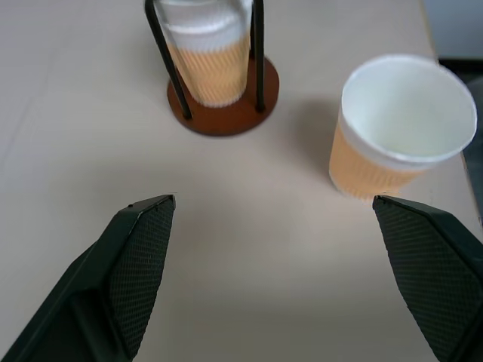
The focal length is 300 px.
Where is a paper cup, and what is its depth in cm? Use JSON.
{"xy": [428, 121], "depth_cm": 19.2}
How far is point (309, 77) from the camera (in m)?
0.281
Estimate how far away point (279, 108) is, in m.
0.270
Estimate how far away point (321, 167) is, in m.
0.244
